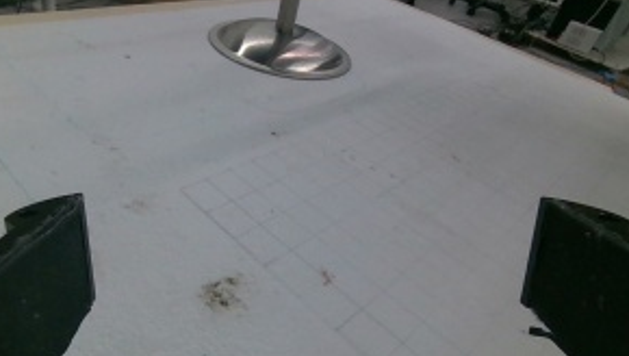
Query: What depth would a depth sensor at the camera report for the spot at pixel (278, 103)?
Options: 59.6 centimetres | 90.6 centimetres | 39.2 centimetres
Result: 39.2 centimetres
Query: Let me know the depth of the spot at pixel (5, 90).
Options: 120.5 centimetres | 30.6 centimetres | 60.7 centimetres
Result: 30.6 centimetres
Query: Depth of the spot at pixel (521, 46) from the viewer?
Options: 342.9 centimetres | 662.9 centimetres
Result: 342.9 centimetres
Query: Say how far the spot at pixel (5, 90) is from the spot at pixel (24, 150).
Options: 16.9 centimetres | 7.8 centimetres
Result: 7.8 centimetres
